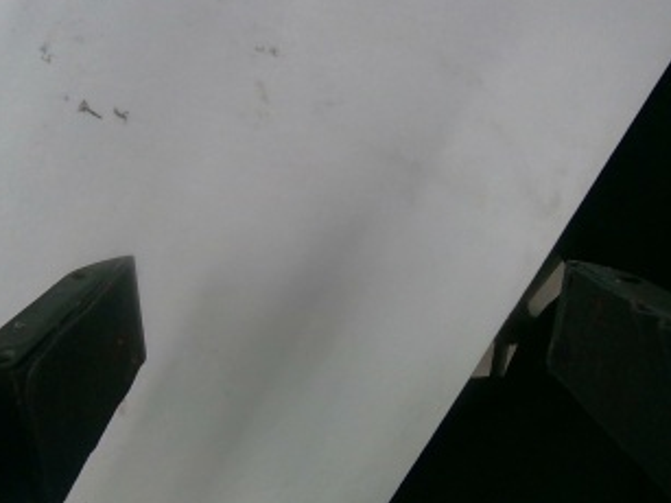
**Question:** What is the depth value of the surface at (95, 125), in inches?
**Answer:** approx. 6.3 inches

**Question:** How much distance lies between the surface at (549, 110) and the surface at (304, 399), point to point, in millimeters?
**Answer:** approx. 151 millimeters

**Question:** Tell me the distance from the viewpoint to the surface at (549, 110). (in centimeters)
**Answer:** approx. 19.3 centimeters

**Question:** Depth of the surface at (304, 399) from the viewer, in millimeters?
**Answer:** approx. 192 millimeters

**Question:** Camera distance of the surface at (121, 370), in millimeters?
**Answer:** approx. 83 millimeters

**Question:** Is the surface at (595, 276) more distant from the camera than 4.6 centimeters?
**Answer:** yes

